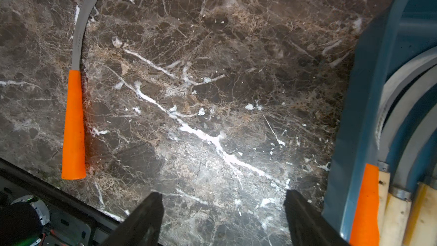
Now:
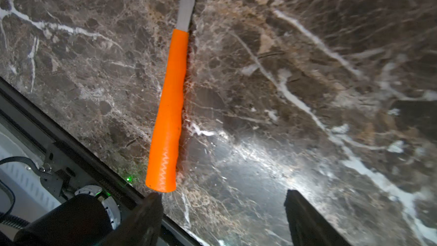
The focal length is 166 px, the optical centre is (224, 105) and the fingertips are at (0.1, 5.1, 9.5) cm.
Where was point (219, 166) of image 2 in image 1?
[114, 153]
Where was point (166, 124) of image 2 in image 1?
[70, 131]
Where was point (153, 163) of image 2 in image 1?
[66, 161]
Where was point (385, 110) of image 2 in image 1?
[190, 92]
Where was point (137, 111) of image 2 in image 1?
[56, 129]
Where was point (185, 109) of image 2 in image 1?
[87, 120]
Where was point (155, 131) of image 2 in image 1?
[64, 139]
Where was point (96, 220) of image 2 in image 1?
[26, 218]
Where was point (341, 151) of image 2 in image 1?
[177, 122]
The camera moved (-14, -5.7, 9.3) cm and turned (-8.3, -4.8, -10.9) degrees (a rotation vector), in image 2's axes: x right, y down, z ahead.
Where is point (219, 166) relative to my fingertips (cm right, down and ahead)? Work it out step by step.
Match in image 1: (114, 153)
Lens distortion: small
Without the rotation = (114, 153) rotated by (8.3, 4.8, 10.9) degrees = (131, 108)
Disparity in x = 131 − 219 = -88 px
Pixels from centre = 131 − 224 = -93 px
Depth = (focal length × move right − pixels from centre × move ahead) ÷ disparity = (166 × (-14) − (-93) × 9.3) ÷ (-88) = (-2324 − (-864.9)) ÷ (-88) = -1459.1 ÷ (-88) = 16.6 cm
Right of the camera ≈ -0.5 cm
Down from the camera ≈ 5.6 cm
From the fingertips = (right, down, depth) − fingertips = (-0.5, 5.6, 16.6) − (0.1, 5.1, 9.5) = (-0.6, 0.5, 7.1) cm
Between the fingers? no
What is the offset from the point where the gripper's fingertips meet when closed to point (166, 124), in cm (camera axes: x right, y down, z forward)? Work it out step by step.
Match in image 1: (70, 131)
Lens distortion: small
Without the rotation = (70, 131) rotated by (8.3, 4.8, 10.9) degrees = (94, 80)
Disparity in x = 94 − 166 = -72 px
Pixels from centre = 94 − 224 = -130 px
Depth = (focal length × move right − pixels from centre × move ahead) ÷ disparity = (166 × (-14) − (-130) × 9.3) ÷ (-72) = (-2324 − (-1209)) ÷ (-72) = -1115 ÷ (-72) = 15.5 cm
Right of the camera ≈ -5.4 cm
Down from the camera ≈ 1.6 cm
From the fingertips = (right, down, depth) − fingertips = (-5.4, 1.6, 15.5) − (0.1, 5.1, 9.5) = (-5.5, -3.5, 6.0) cm
Between the fingers? no
